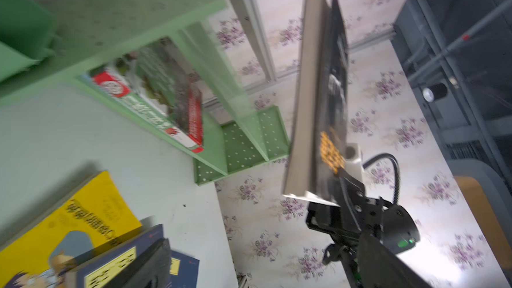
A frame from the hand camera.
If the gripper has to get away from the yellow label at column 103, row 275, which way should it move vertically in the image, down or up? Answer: up
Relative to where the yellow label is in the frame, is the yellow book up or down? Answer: up
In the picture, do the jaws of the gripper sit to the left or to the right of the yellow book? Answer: right
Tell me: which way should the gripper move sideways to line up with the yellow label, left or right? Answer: left
